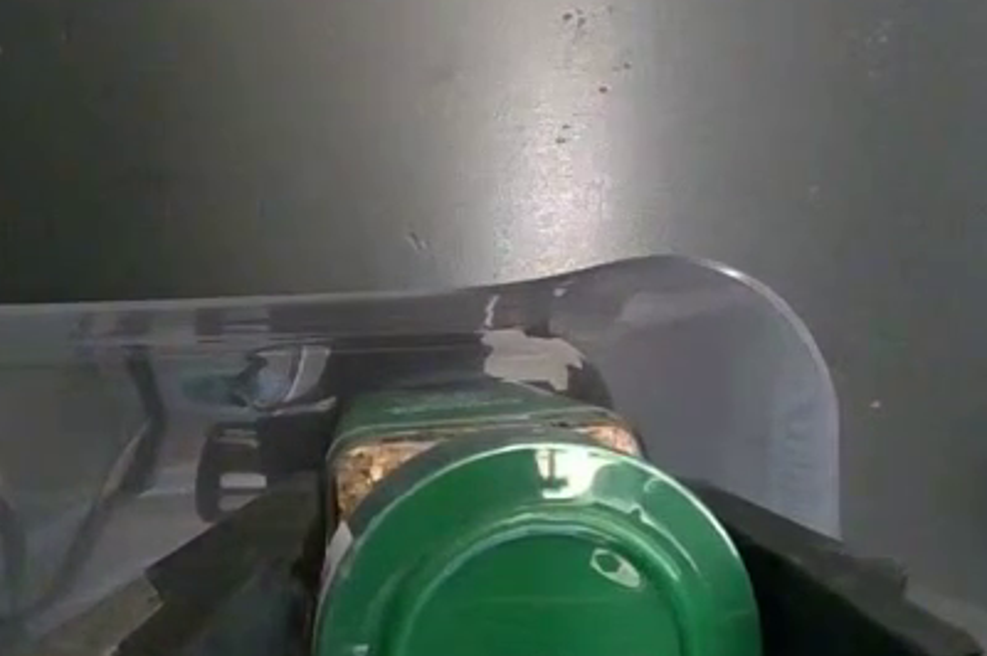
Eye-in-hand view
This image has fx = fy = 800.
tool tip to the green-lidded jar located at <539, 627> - 35 mm
